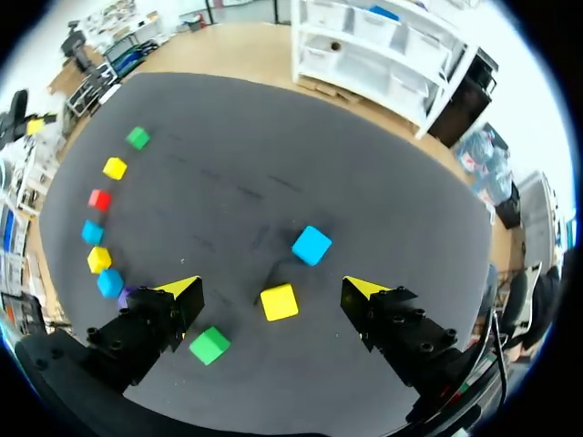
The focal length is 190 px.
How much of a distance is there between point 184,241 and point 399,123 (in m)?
1.574

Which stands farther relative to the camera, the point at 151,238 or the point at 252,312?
the point at 151,238

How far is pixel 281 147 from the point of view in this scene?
0.263 meters

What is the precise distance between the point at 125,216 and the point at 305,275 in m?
0.292

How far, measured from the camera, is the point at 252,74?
140.3cm

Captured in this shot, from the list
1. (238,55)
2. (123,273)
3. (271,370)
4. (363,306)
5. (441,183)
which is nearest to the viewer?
(363,306)

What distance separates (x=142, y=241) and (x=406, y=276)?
36.5 cm

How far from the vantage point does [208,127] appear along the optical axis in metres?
0.287

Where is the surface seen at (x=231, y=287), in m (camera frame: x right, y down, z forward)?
(-0.054, 0.087, 0.205)

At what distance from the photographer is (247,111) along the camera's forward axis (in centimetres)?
29.4

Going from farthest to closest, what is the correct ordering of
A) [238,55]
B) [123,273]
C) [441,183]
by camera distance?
[238,55] > [441,183] > [123,273]

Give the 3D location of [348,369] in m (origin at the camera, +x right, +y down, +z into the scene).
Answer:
(0.084, 0.190, 0.163)

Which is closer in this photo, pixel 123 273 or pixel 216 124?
pixel 123 273

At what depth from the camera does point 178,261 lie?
21.7cm

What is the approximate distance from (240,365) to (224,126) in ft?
1.136

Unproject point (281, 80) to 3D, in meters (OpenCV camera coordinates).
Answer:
(0.015, -1.107, 1.348)

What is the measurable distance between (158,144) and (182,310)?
0.323 m

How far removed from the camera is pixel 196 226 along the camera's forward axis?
9.12 inches

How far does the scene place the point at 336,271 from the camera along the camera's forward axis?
20.6 centimetres

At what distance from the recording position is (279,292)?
173mm

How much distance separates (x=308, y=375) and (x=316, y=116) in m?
0.368

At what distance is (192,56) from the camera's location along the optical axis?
1661 mm

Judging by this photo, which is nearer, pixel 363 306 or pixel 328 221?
pixel 363 306
